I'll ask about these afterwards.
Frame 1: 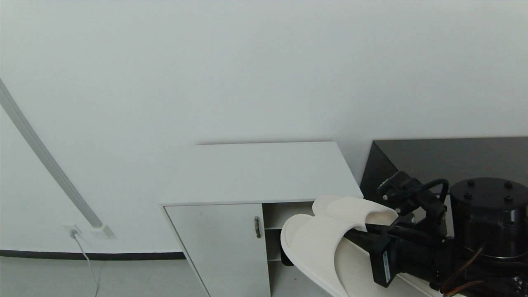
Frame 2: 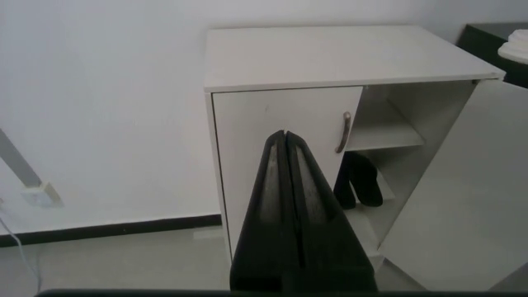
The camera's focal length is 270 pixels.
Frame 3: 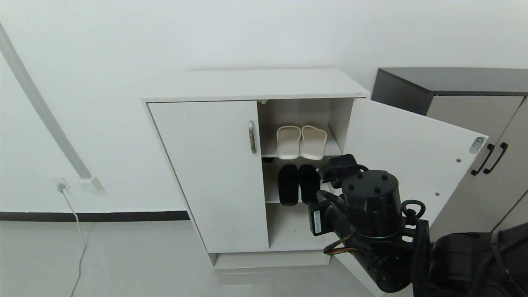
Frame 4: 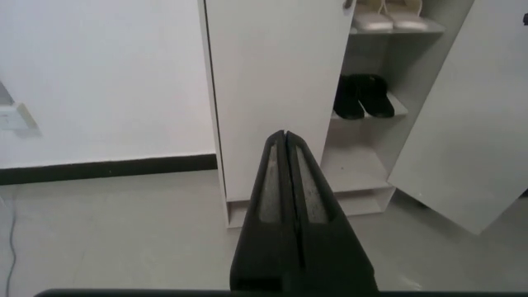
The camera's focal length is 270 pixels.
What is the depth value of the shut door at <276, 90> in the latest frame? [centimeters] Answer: 50.3
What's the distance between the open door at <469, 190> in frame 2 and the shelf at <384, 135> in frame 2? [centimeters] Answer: 20.3
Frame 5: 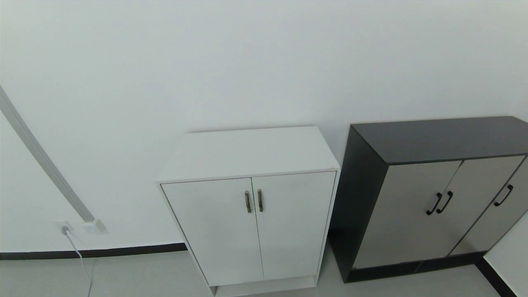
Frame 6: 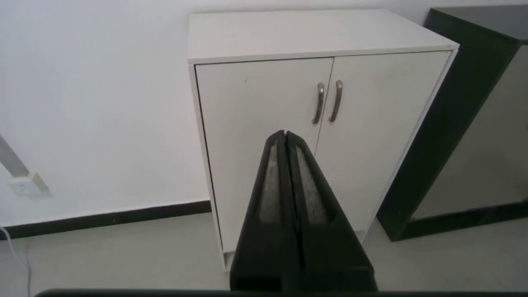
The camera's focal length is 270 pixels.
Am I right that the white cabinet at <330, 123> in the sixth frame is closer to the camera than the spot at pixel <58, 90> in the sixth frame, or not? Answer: yes
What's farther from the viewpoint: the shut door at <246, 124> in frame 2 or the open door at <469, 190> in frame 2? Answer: open door
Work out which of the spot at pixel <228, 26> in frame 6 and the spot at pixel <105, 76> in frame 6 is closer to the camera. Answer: spot at pixel <228, 26> in frame 6
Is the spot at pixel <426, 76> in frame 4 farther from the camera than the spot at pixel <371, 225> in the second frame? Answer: no
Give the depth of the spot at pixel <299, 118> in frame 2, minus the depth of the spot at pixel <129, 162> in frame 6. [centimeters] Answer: -41.9
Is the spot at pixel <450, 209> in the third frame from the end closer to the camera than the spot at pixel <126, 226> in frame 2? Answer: yes
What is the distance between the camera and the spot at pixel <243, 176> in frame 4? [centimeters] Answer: 64.0
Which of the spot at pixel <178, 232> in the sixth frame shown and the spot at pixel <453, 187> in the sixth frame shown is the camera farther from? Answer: spot at pixel <178, 232> in the sixth frame shown
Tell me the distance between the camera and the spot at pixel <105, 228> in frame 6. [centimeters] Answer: 99.8
